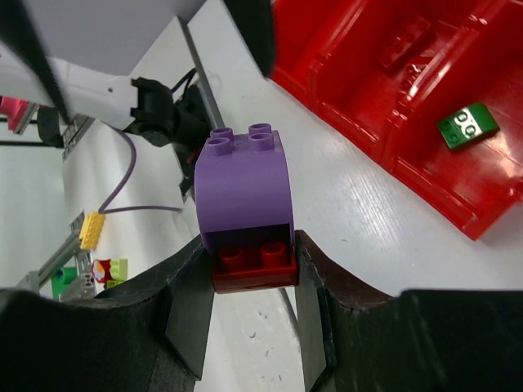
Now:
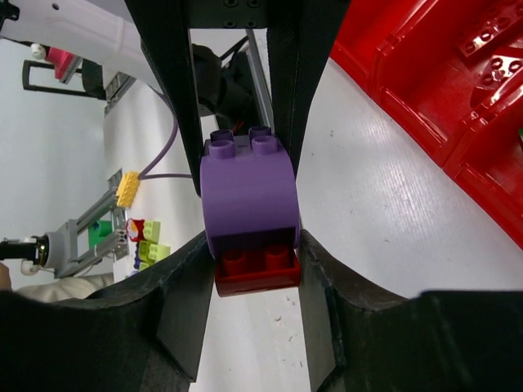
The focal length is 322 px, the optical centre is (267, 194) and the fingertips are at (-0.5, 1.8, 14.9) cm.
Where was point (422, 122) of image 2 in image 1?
[357, 127]
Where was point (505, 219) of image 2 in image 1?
[437, 201]
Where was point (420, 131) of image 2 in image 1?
[357, 135]
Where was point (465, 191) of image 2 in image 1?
[402, 182]
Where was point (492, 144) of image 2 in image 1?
[417, 138]
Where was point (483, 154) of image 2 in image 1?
[411, 147]
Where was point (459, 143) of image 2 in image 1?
[388, 139]
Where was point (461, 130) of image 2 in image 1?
[387, 127]
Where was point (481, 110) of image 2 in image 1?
[400, 108]
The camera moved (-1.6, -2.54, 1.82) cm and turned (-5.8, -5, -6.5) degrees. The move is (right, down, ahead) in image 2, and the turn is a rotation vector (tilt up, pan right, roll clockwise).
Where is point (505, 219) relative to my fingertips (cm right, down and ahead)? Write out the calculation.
In image 1: (437, 201)
Lens distortion: small, but there's too little parallax to triangulate reliably
Estimated depth ~ 27.5 cm
Right of the camera ~ 20.6 cm
Down from the camera ~ 2.2 cm
From the fingertips = (right, down, depth) - fingertips = (20.6, 2.2, 27.5) - (-0.5, 1.8, 14.9) = (21.1, 0.4, 12.6) cm
Would the fingertips close on that exact spot? no
